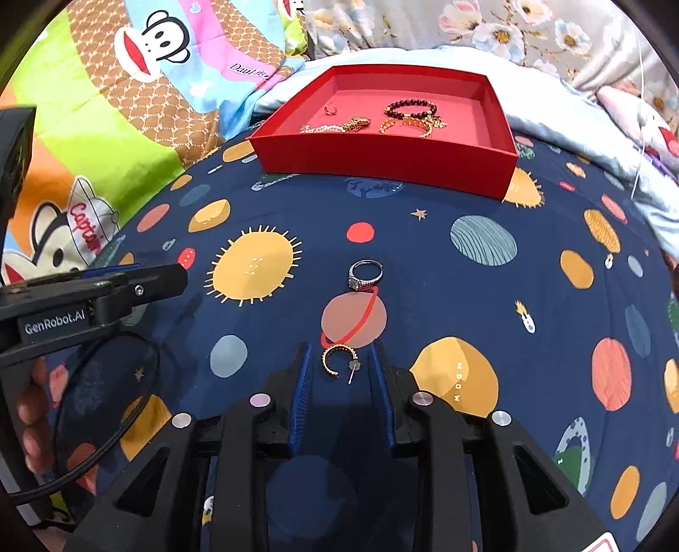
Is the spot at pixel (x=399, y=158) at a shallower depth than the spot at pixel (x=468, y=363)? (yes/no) No
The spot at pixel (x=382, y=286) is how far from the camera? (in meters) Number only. 0.150
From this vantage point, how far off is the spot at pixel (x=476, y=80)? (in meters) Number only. 0.252
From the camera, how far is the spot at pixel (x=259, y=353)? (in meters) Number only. 0.133
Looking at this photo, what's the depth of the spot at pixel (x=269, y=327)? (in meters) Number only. 0.143
